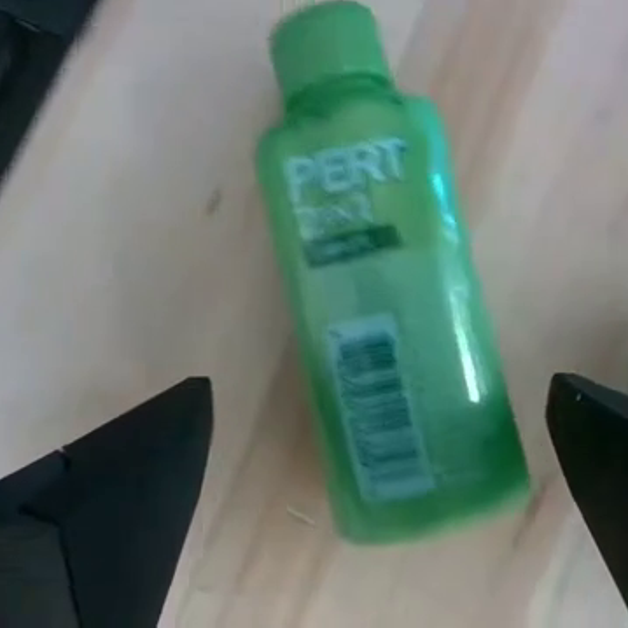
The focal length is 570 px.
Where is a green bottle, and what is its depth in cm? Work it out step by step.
Pixel: (418, 429)
Edges: (288, 290), (468, 246)
Apparent size = sqrt((468 - 288)^2 + (290 - 246)^2) = 185 px
True size: about 3.3 cm
Distance = focal length * true size / apparent size = 570 * 3.3 / 185 = 10.2 cm
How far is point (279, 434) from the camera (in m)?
0.121
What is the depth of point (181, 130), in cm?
12.4
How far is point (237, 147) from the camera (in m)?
0.125
